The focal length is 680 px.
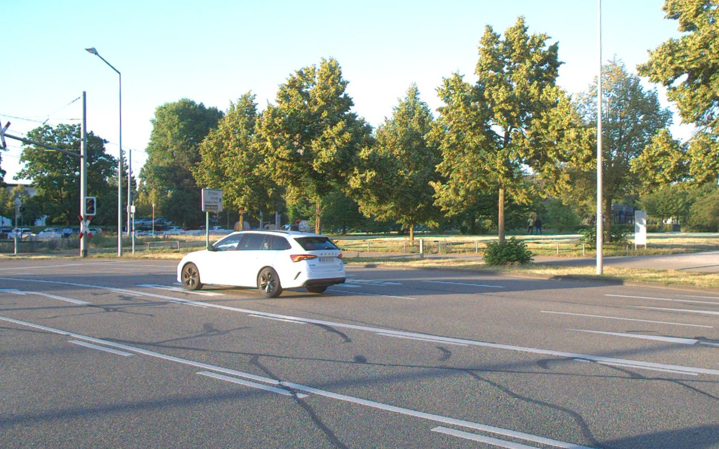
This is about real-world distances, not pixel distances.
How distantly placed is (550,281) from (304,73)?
1831 cm

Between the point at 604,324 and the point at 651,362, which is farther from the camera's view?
the point at 604,324

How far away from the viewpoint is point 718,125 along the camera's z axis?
798 inches

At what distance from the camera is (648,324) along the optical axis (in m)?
11.3

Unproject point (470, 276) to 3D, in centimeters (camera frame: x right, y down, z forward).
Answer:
(380, 168, 2326)

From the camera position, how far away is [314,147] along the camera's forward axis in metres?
31.5

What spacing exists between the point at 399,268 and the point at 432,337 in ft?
55.6

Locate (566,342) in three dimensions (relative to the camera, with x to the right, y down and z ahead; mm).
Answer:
(2909, 1579, 9512)

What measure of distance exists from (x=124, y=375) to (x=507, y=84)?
22.0m

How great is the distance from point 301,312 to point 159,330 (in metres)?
3.02

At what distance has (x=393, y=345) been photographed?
902cm

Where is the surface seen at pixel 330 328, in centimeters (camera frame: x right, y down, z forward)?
(-44, 153, 1049)

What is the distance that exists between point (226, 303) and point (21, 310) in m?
3.76

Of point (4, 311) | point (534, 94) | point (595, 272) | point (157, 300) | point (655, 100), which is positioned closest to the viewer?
point (4, 311)

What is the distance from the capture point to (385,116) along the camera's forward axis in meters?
40.3

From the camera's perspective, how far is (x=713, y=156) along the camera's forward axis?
2018cm

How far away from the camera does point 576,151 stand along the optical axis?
1005 inches

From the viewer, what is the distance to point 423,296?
51.6 ft

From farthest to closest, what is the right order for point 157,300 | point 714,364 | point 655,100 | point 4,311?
1. point 655,100
2. point 157,300
3. point 4,311
4. point 714,364

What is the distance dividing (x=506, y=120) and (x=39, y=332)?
18.6 meters

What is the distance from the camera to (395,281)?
2035 centimetres

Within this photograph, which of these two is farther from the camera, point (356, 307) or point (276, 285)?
point (276, 285)

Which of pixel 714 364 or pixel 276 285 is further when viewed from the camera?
pixel 276 285
